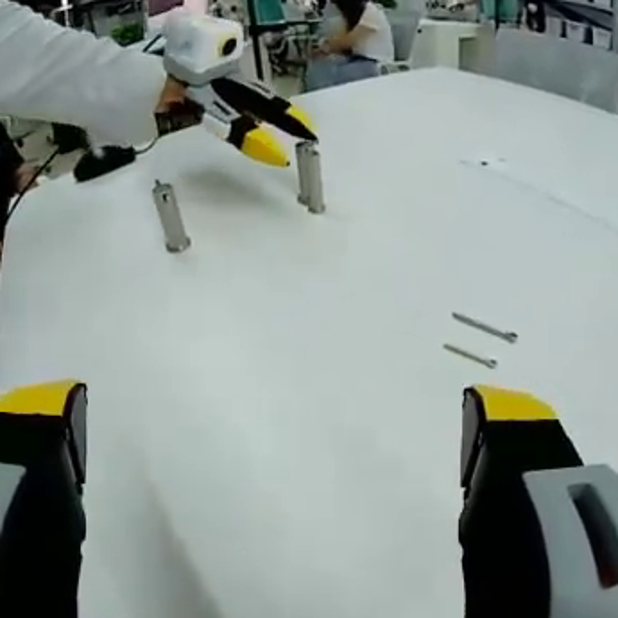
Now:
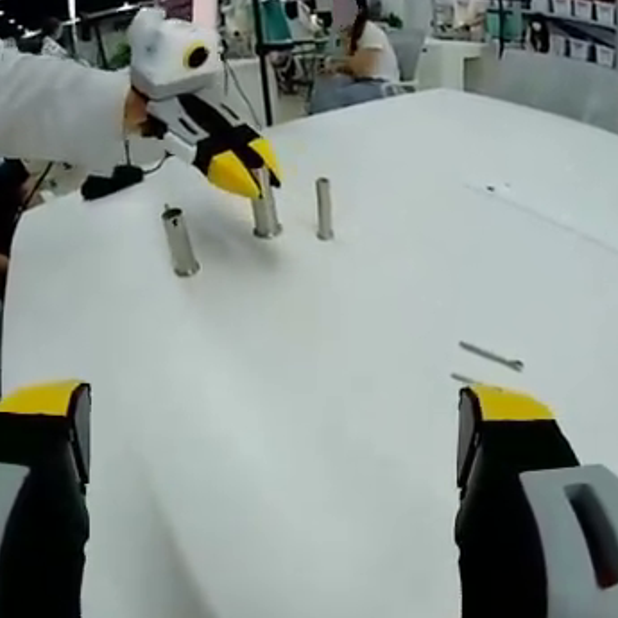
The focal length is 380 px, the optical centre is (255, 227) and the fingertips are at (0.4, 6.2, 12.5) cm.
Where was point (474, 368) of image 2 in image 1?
[468, 340]
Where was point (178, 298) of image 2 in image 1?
[170, 275]
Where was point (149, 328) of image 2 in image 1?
[141, 306]
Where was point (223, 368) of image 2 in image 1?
[215, 344]
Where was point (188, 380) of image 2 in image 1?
[181, 359]
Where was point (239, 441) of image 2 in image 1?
[233, 423]
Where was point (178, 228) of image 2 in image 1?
[168, 203]
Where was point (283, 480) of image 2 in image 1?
[279, 465]
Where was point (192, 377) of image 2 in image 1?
[185, 355]
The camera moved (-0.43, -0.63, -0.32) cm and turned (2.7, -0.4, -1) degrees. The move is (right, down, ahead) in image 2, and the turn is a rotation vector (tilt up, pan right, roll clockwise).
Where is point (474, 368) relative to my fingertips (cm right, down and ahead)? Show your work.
Match in image 1: (468, 340)
Lens distortion: too large to triangulate
Depth ≈ 21.6 cm
Right of the camera ≈ 15.0 cm
Down from the camera ≈ 9.7 cm
From the fingertips = (right, down, depth) - fingertips = (15.0, 9.7, 21.6) - (0.4, 6.2, 12.5) = (14.6, 3.5, 9.1) cm
Is that point where the fingertips would close? no
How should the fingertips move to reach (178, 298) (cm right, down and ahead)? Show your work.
Match in image 1: (170, 275)
Lens distortion: small
Corrected for the turn = (170, 275) rotated by (-2.7, 0.4, 1) degrees = (171, 292)
Disparity in x = 171 - 178 = -7 px, too small to triangulate
Depth ≈ 33.4 cm
Right of the camera ≈ -7.0 cm
Down from the camera ≈ 6.4 cm
From the fingertips = (right, down, depth) - fingertips = (-7.0, 6.4, 33.4) - (0.4, 6.2, 12.5) = (-7.4, 0.2, 20.9) cm
Is that point where the fingertips would close? no
